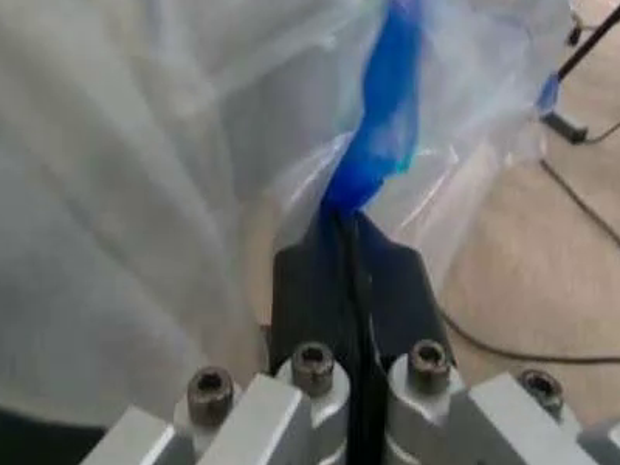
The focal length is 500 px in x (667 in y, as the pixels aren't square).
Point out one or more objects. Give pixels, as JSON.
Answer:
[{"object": "blue strip", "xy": [383, 90]}]

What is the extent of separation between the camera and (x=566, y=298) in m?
0.811

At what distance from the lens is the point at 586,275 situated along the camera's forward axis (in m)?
0.875

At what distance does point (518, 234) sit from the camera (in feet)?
2.971

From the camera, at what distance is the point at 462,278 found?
77.6cm

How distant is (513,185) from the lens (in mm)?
1028

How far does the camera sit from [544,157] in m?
1.167
